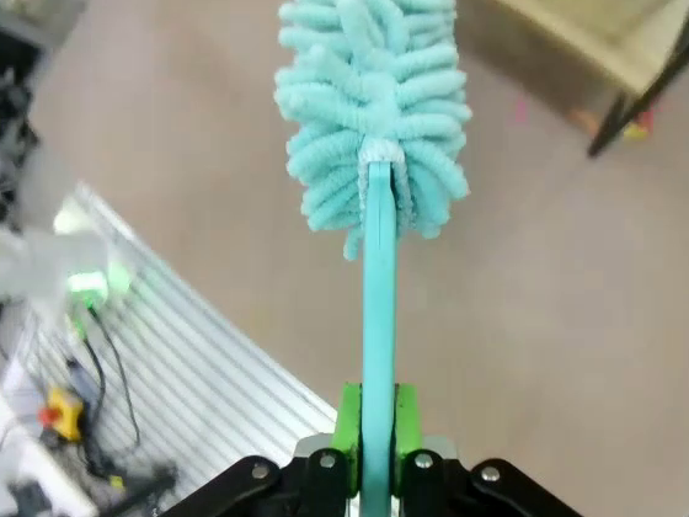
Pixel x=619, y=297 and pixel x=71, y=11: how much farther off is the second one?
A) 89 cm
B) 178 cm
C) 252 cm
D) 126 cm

D) 126 cm

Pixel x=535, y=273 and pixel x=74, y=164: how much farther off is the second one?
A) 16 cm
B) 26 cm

A) 16 cm

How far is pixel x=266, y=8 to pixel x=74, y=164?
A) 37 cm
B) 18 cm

A) 37 cm

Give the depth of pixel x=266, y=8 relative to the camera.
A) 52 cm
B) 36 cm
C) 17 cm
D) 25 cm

A) 52 cm

